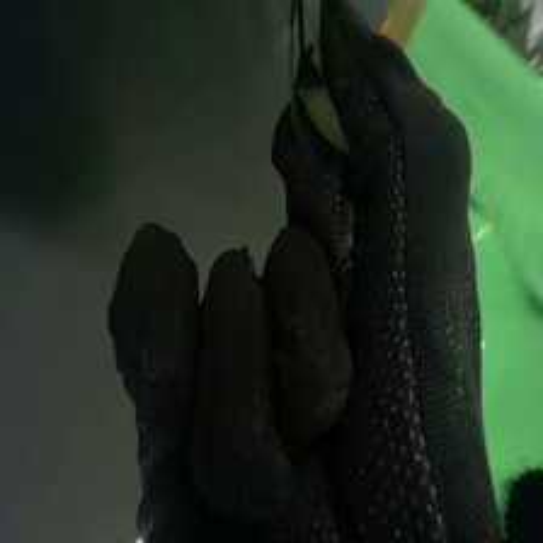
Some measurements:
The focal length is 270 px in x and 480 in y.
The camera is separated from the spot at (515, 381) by 97.3 centimetres.
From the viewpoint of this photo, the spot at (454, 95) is 110.6 centimetres away.
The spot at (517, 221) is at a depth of 100.0 centimetres.
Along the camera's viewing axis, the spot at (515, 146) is 103.0 centimetres out.
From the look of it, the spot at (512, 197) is 101.3 centimetres from the camera.
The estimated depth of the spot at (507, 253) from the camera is 100.3 centimetres.
